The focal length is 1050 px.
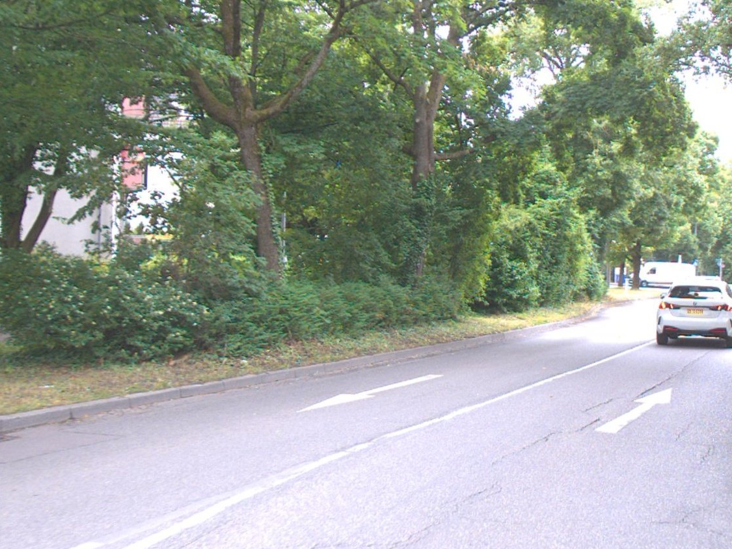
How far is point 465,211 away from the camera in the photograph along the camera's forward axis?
83.9ft

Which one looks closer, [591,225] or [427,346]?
[427,346]

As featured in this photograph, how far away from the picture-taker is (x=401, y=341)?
20295 millimetres

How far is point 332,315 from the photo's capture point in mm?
18911

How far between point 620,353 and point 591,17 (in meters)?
7.93

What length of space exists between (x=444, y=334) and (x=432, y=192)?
346 centimetres

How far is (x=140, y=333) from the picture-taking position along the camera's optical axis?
1421 cm

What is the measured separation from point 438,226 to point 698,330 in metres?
8.48

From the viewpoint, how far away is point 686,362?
18639mm

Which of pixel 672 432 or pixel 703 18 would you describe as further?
pixel 703 18

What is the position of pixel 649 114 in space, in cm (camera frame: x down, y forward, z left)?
(-365, 2490, -679)

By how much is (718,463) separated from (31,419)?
654 cm

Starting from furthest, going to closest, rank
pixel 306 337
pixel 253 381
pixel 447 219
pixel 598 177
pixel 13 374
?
pixel 598 177, pixel 447 219, pixel 306 337, pixel 253 381, pixel 13 374

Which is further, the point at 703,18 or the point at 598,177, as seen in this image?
the point at 598,177

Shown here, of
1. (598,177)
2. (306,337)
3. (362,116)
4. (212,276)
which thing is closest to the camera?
(212,276)

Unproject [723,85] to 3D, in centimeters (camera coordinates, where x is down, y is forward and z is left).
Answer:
(-386, 2218, -767)

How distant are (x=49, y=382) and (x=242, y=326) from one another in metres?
4.01

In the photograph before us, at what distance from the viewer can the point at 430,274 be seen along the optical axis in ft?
78.6

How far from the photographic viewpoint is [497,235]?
106 feet

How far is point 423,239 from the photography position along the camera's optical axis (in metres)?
24.1

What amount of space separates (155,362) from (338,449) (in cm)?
571

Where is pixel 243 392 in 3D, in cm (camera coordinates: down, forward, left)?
(144, 1358, 157)

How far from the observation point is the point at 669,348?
22.2 meters
